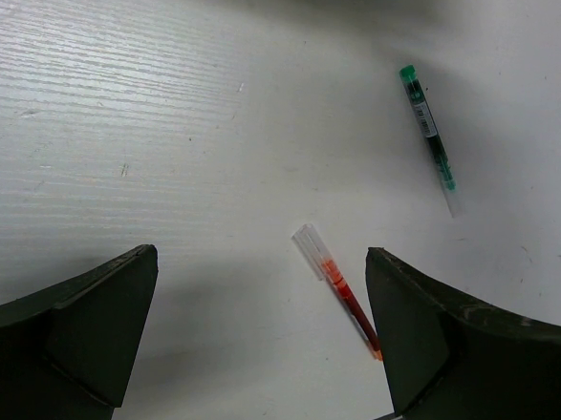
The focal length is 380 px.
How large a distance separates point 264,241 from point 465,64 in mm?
238

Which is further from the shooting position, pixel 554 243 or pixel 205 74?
pixel 554 243

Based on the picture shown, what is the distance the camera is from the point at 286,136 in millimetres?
243

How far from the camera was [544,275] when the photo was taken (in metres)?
0.442

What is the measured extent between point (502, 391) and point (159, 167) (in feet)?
0.604

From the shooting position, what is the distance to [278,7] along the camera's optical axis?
229 millimetres

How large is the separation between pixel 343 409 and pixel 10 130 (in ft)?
0.968

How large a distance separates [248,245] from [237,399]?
10.5 cm

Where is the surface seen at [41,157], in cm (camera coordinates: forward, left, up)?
(17.6, 11.4, 2.5)

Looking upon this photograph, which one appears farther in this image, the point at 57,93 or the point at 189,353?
the point at 189,353

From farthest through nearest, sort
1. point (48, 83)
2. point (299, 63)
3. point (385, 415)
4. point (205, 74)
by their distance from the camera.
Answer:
point (385, 415) > point (299, 63) > point (205, 74) > point (48, 83)

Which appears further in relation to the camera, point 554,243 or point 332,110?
point 554,243

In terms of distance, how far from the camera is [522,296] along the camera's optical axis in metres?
0.422

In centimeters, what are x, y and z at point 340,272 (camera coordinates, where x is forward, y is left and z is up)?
(28.0, -4.5, -4.7)

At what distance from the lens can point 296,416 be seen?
27.6 cm

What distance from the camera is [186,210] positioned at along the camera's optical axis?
0.215m

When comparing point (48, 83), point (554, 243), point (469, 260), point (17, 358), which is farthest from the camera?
point (554, 243)

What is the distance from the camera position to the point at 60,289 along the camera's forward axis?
0.096 metres

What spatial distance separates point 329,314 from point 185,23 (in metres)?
0.214

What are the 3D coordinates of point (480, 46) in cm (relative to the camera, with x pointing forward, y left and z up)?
(33.1, -17.6, 14.4)

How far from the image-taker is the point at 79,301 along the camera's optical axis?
0.296 ft

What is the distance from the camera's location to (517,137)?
37.7cm

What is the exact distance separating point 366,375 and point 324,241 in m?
0.128
